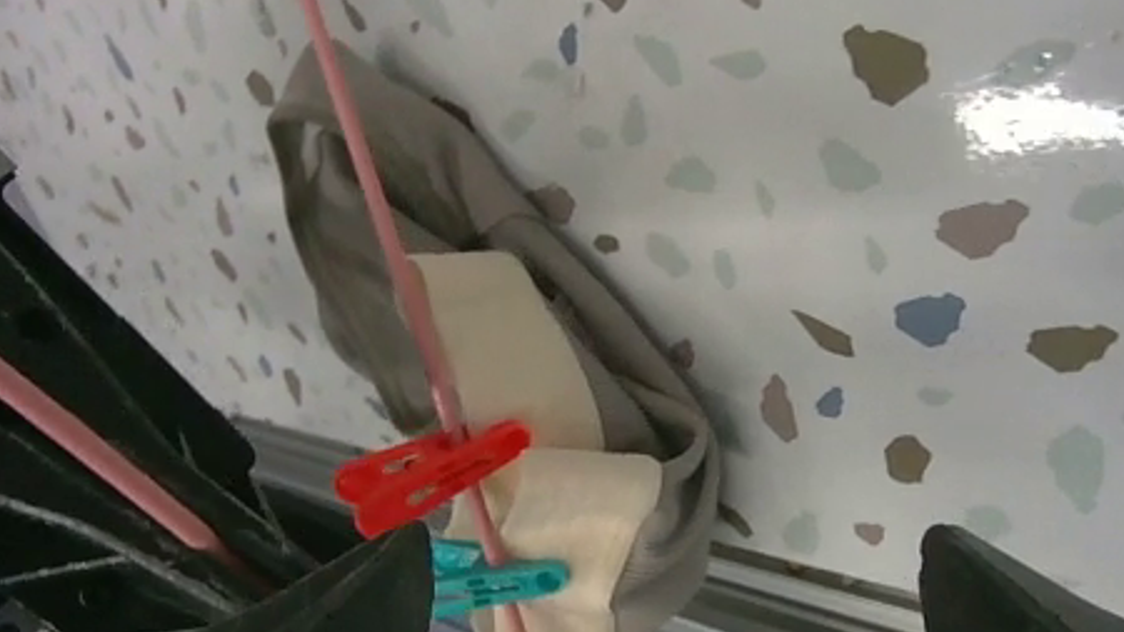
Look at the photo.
- What is the real-world size of the red clip located at column 395, row 485 at its longest? (in centimeters) Format: JSON
- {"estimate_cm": 4.8}
